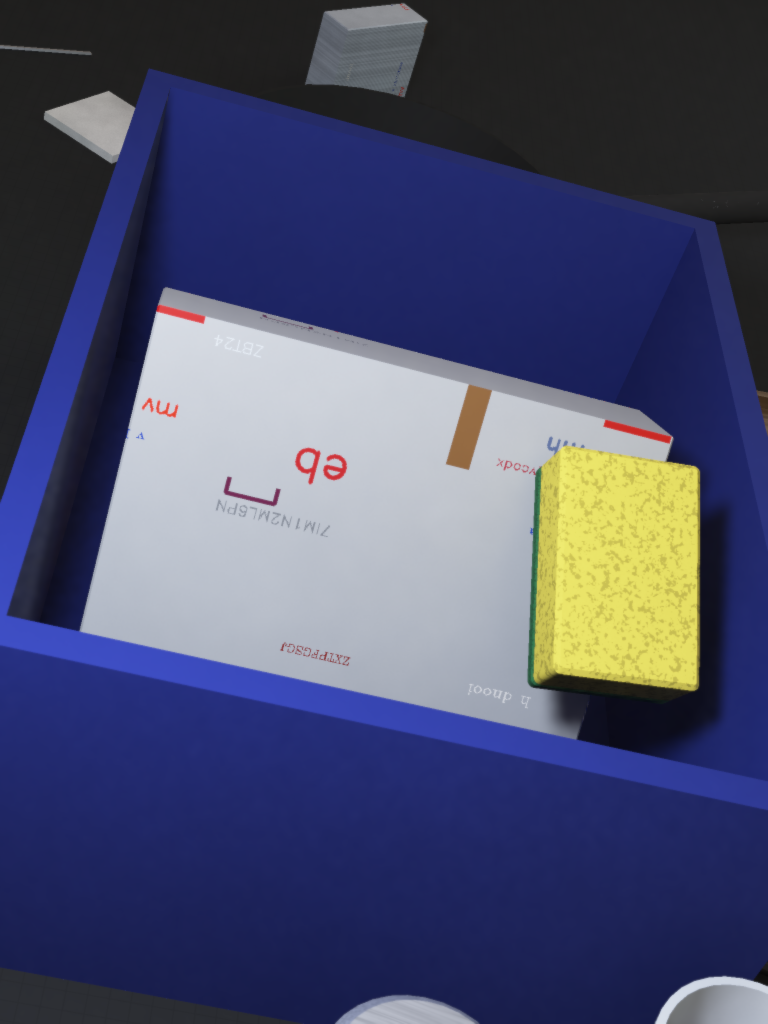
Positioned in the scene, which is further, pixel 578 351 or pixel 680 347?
pixel 578 351

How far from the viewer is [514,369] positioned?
0.885 m

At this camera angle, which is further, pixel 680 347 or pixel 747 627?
pixel 680 347

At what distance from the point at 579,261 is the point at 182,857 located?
0.418 meters

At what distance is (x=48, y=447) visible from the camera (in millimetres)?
562

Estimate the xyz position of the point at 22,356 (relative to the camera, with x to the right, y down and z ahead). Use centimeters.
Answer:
(-19.7, -8.5, 87.2)

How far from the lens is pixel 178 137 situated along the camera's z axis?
80.2 centimetres

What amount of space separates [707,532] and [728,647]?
0.071 meters

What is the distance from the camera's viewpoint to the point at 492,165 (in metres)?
0.815

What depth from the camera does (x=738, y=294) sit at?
114.8 centimetres

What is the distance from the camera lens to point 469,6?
1.410m

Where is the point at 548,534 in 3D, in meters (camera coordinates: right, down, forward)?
(0.063, 0.009, 0.613)

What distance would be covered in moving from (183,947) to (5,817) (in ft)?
0.295

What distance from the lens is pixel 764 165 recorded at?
1328 millimetres

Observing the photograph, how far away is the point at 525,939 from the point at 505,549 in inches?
6.16

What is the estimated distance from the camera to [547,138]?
4.114ft
